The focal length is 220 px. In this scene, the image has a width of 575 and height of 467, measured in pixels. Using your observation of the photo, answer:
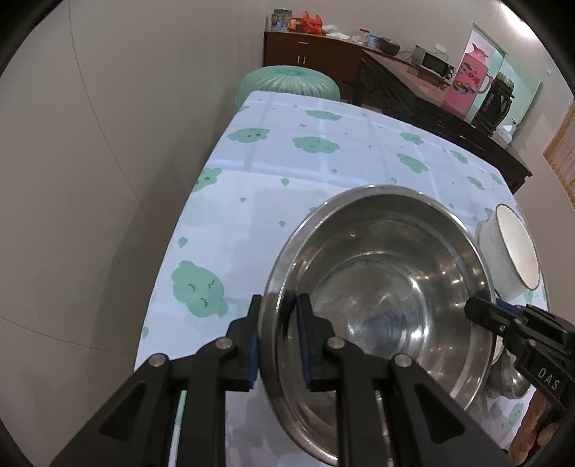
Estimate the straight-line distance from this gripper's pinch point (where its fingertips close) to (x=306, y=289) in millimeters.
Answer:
18

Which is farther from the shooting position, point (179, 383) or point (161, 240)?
point (161, 240)

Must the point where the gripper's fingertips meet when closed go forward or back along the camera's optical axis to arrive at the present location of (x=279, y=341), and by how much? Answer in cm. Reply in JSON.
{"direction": "back", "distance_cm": 3.9}

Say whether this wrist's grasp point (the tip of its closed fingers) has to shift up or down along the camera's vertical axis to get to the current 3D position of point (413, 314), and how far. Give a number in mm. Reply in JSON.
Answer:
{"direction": "down", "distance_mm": 21}

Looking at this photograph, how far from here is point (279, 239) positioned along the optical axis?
0.761ft

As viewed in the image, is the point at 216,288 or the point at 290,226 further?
the point at 290,226

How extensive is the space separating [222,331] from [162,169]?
0.581 meters

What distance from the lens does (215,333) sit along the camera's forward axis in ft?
0.596

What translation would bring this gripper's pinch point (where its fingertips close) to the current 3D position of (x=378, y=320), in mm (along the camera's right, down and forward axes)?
(73, 21, 15)

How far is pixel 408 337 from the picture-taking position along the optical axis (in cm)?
14.2

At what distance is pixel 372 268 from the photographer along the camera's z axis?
15.4 centimetres

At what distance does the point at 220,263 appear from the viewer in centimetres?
21.4

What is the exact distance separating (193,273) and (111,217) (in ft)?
1.137

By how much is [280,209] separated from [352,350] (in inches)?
7.81

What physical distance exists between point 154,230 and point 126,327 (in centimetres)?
29.3

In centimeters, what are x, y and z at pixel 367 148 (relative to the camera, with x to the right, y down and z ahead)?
(14.9, -16.7, 32.8)

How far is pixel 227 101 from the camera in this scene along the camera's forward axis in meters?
1.005

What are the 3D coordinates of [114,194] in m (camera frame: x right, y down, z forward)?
(-0.367, -0.113, 0.374)

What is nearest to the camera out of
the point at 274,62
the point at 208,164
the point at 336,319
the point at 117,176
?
the point at 336,319

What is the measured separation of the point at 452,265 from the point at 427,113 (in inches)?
29.44

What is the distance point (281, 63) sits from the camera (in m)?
1.760

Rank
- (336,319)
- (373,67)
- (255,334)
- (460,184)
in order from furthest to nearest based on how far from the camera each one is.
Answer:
1. (373,67)
2. (460,184)
3. (336,319)
4. (255,334)

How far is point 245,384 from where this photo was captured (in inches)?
2.50

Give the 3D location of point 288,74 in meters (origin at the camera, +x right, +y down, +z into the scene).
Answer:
(0.041, -0.863, 0.861)

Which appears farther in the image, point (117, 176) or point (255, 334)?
point (117, 176)

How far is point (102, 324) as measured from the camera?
35.0 cm

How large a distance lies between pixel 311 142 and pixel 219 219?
7.62 inches
